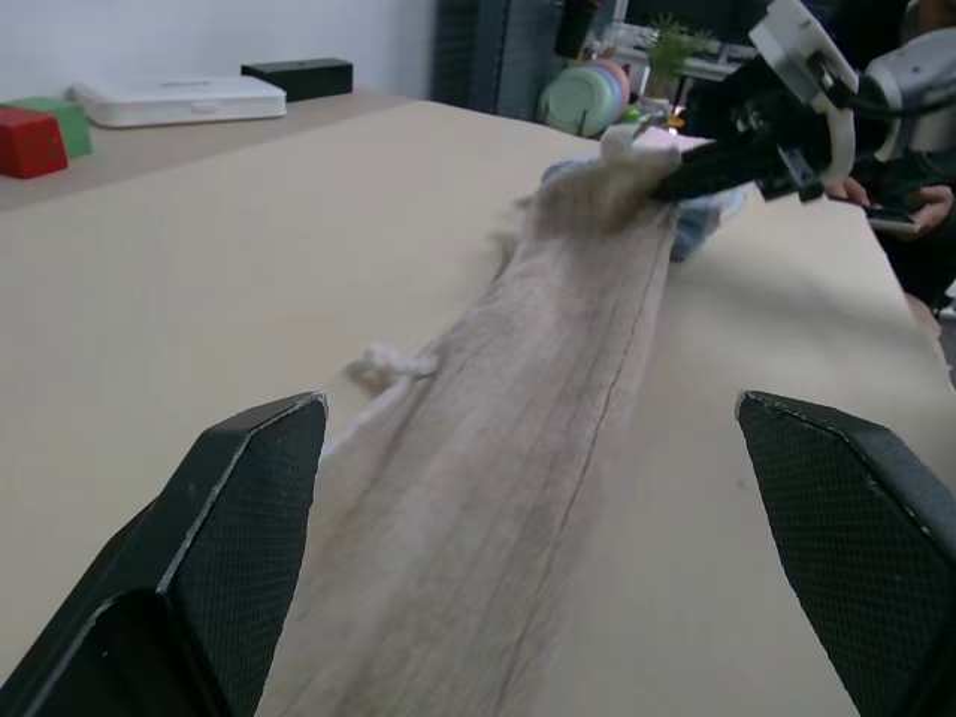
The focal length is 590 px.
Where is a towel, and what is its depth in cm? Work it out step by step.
Position in the image: (523, 450)
Edge pixels: (372, 401), (592, 474)
Size in pixels = √((592 - 372)² + (474 - 401)²) = 232 px
Real size ≈ 9.2 cm
Distance = focal length · real size / size in pixels = 590 · 9.2 / 232 = 23.4 cm
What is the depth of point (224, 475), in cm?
6.7
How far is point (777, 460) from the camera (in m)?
0.089
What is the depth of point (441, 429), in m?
0.229
